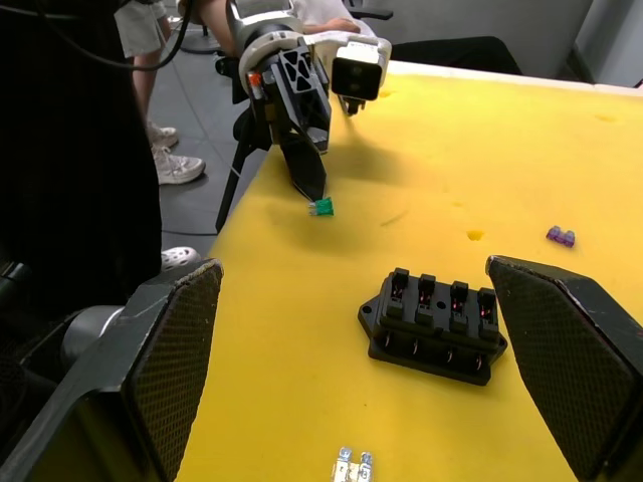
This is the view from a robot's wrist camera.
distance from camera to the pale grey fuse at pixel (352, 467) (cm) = 17.3
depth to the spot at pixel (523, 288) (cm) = 8.6
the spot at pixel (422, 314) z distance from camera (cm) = 20.0
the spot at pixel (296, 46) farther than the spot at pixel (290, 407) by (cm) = 10.5
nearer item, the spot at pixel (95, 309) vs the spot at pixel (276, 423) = spot at pixel (276, 423)
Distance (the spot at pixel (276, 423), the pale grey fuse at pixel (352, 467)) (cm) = 4.0
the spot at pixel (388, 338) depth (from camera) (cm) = 20.9
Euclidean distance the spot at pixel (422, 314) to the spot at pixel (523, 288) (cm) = 11.8
